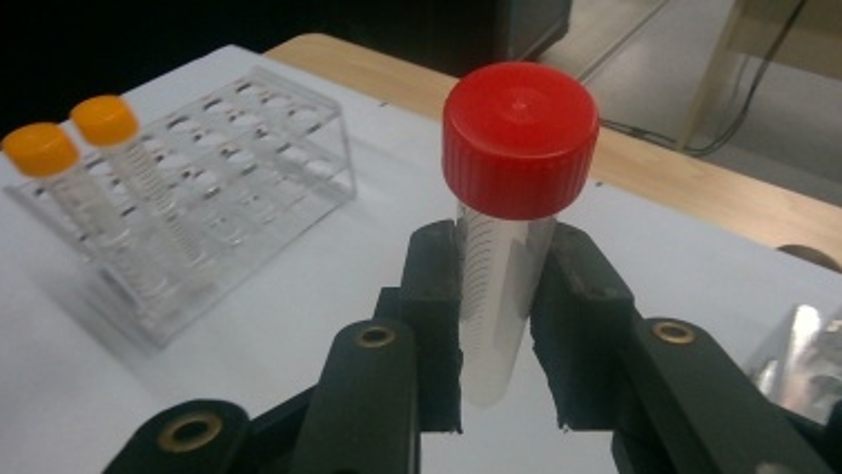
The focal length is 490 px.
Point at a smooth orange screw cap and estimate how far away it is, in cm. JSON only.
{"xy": [38, 150], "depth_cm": 17.8}
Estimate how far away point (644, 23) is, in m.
2.174
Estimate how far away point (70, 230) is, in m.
0.218
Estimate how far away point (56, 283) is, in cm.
28.8
